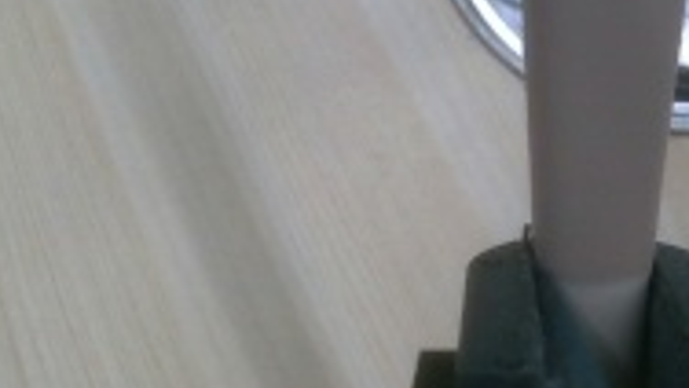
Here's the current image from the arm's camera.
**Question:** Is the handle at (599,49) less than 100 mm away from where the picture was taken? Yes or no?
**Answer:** Yes

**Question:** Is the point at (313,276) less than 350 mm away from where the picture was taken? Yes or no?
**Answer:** Yes

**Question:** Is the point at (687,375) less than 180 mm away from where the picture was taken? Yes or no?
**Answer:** Yes

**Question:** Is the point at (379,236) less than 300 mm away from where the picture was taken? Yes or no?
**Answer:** Yes

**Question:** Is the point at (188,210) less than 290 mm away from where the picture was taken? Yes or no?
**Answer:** Yes

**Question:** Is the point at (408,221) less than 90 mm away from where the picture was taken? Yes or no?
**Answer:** No

